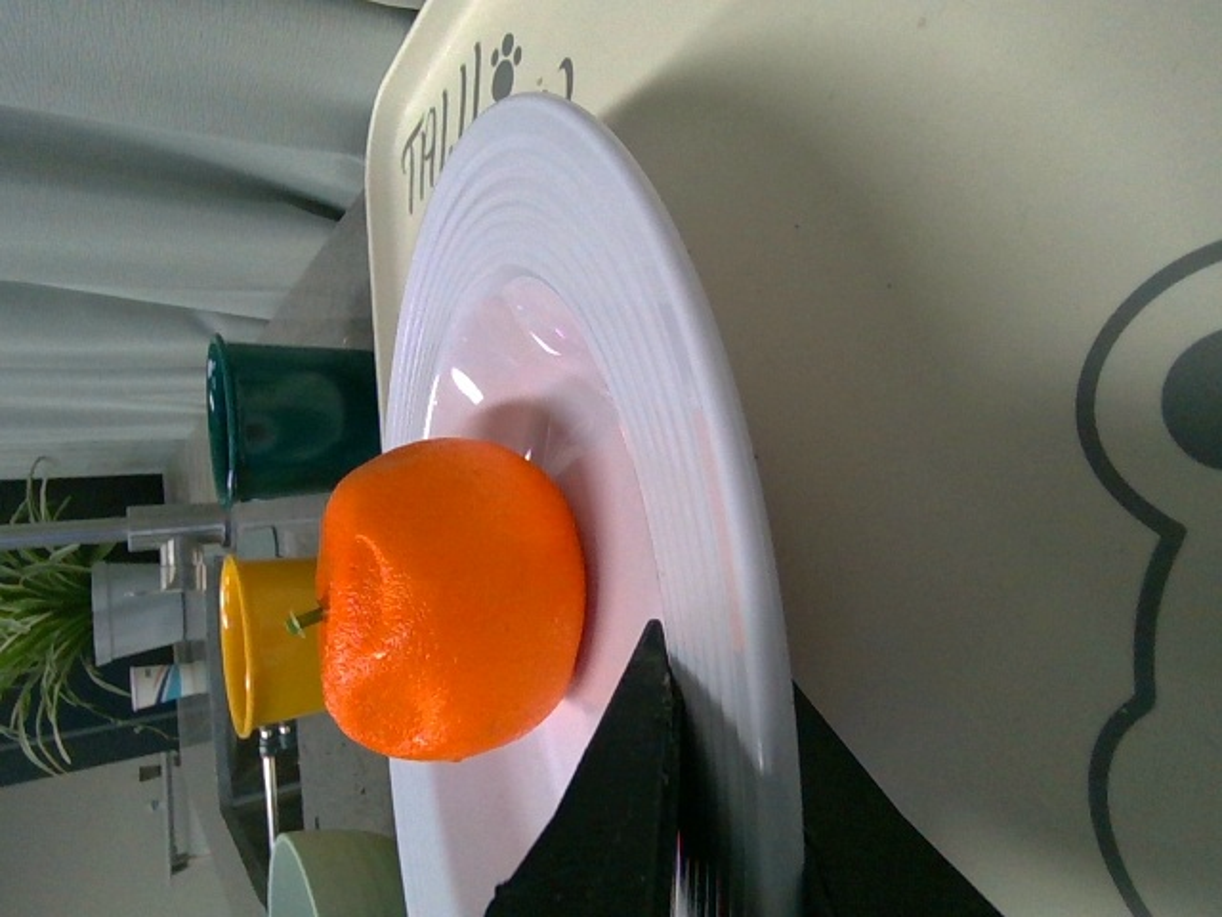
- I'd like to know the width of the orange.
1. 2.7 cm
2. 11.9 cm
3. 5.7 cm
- 3.
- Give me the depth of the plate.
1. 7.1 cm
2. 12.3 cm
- 1.
